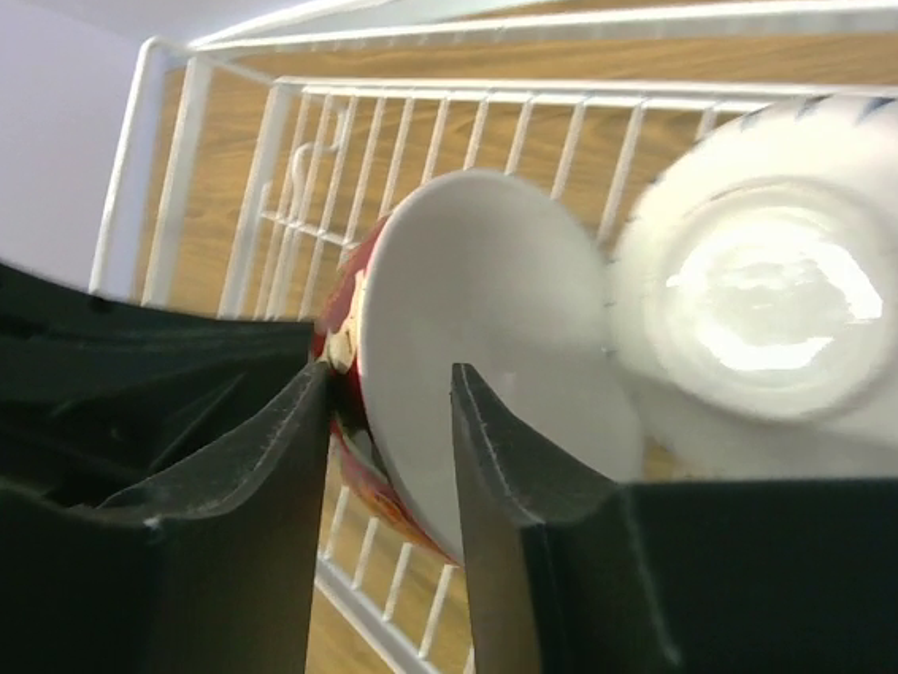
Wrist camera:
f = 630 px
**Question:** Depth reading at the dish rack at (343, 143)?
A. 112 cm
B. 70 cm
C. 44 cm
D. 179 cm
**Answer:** C

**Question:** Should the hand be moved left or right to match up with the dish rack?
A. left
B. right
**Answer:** A

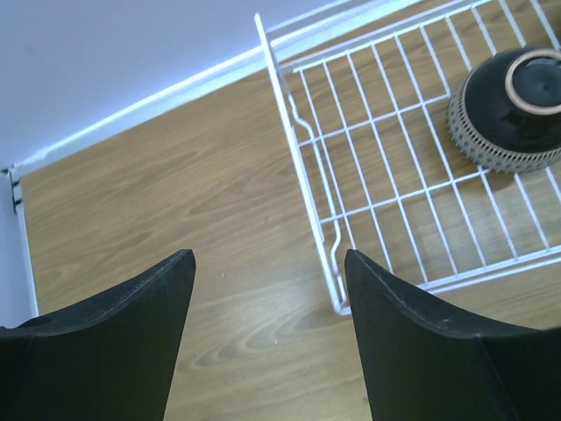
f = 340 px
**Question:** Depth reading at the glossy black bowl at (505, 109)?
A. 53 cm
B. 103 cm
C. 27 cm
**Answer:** C

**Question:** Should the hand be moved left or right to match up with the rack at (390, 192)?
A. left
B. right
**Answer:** B

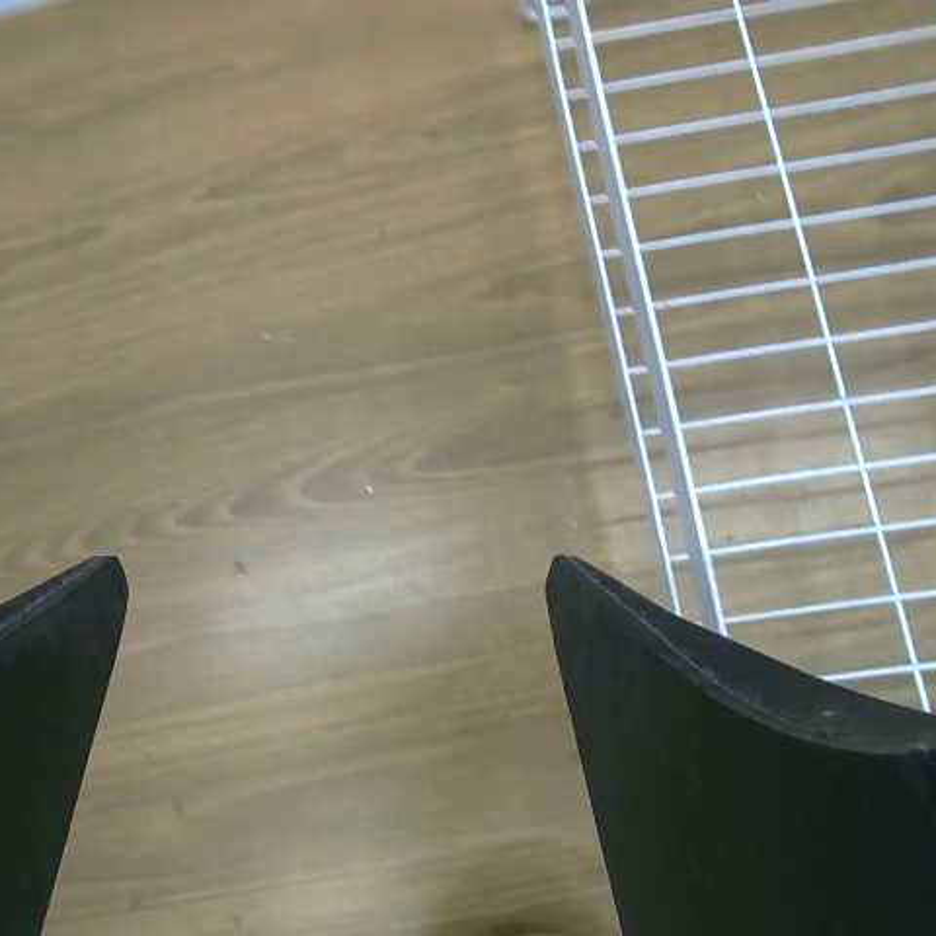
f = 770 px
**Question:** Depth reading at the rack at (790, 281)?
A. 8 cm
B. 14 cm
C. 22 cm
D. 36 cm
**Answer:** D

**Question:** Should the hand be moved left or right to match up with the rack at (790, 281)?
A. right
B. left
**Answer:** A

